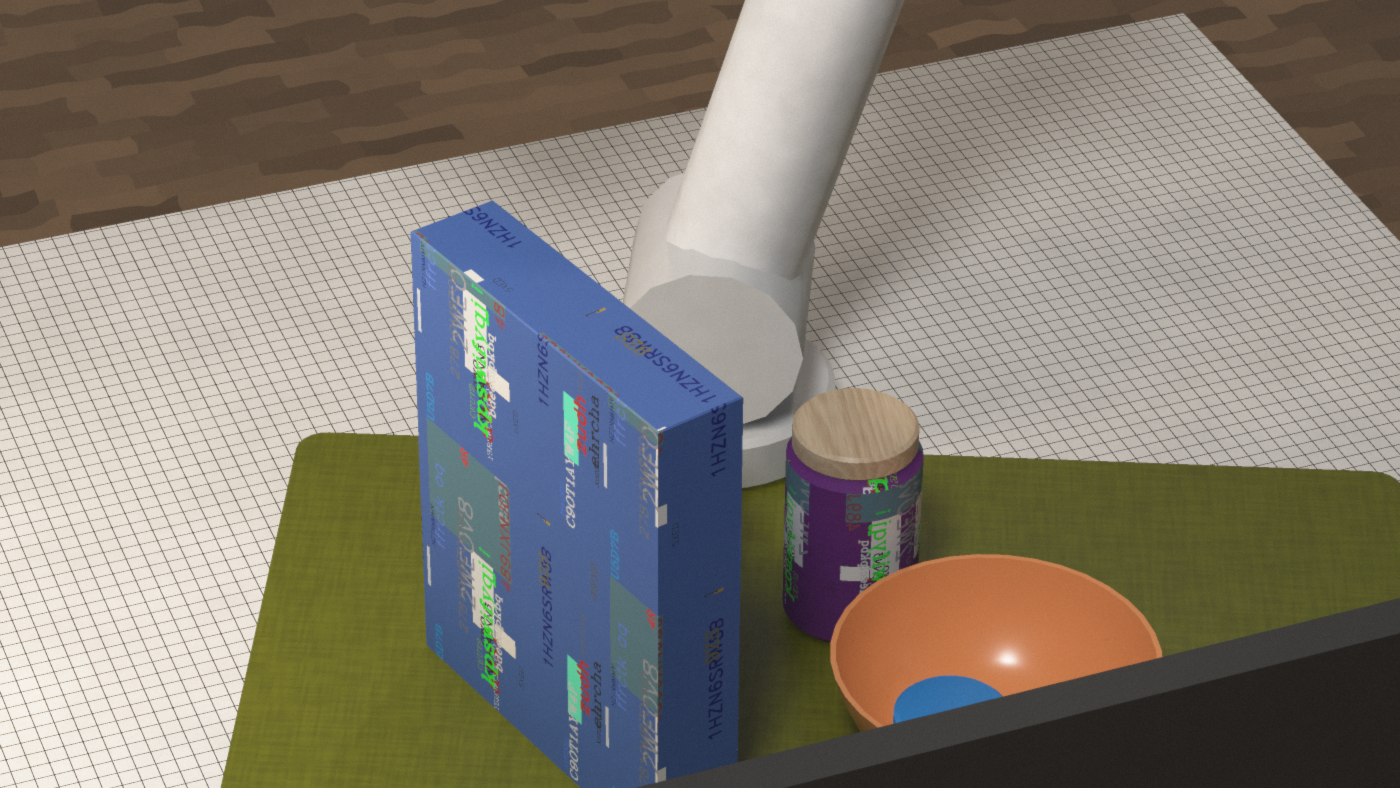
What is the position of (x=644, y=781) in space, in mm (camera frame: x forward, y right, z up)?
(2145, -28, -196)

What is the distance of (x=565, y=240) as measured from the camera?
263.3 cm

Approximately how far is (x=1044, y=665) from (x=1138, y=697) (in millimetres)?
619

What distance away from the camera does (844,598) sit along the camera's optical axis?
2.28 m

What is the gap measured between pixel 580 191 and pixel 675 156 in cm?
7.3

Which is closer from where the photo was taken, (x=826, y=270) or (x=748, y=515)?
(x=748, y=515)

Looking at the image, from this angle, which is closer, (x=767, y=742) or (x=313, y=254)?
(x=767, y=742)

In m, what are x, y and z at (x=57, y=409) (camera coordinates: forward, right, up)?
(2.482, -0.377, -0.009)

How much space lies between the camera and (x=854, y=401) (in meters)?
2.27

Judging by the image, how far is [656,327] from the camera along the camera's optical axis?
93.26 inches

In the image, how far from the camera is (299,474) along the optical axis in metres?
2.43

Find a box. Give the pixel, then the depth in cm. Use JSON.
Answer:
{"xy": [575, 508], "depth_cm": 210.4}

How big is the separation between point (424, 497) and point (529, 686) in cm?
11.6

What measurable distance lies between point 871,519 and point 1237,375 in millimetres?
360

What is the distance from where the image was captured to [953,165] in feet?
8.88

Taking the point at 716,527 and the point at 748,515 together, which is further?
the point at 748,515

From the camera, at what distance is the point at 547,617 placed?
2.17m

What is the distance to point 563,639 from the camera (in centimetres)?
216.5
